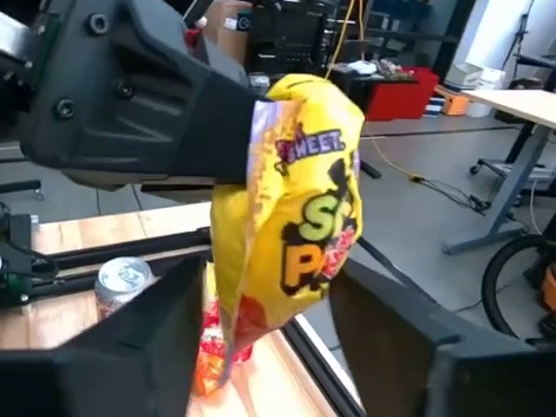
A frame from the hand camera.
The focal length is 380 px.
how far the yellow candy packet at (305, 194) from gripper fingers
Answer in mm. Leave out the unit.
Answer:
34
